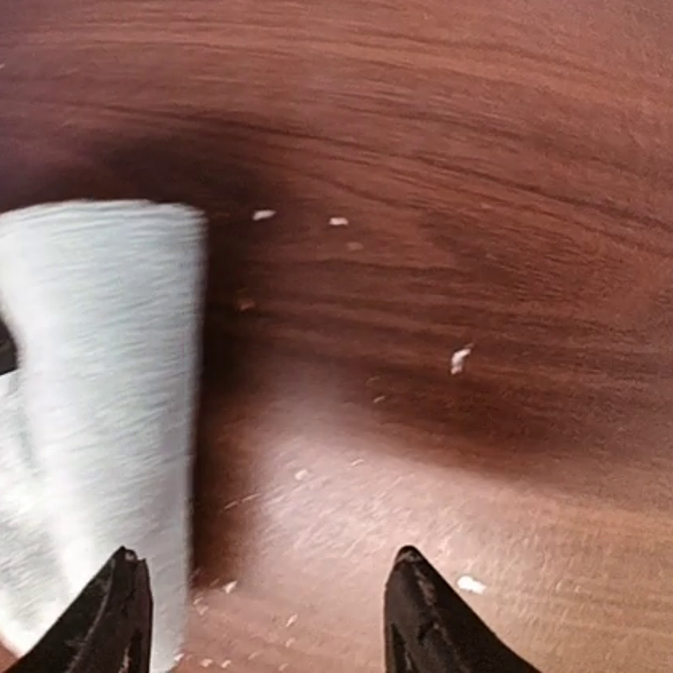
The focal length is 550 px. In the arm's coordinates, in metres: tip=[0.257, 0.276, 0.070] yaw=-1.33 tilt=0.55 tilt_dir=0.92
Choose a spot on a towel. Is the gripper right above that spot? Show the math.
Towel: pixel (82, 444)
Going straight down, the gripper lands at: (339, 477)
Error right in the picture ≈ -0.047 m
Error up in the picture ≈ 0.019 m
Picture right, in the arm's axes = (cos(yaw), sin(yaw)) = (cos(-1.33), sin(-1.33)) = (0.238, -0.971)
Picture up, in the arm's axes = (-sin(yaw), cos(yaw)) = (0.971, 0.238)
Move = error right * picture right + error up * picture up = -0.047 * (0.238, -0.971) + 0.019 * (0.971, 0.238) = (0.007, 0.050) m
Goal = tip + move = (0.257, 0.276) + (0.007, 0.050) = (0.264, 0.326) m
Length of the move = sqrt(0.007^2 + 0.050^2) = 0.050 m
Lined up (within 0.02 m)? 0.050 >= 0.02, so no
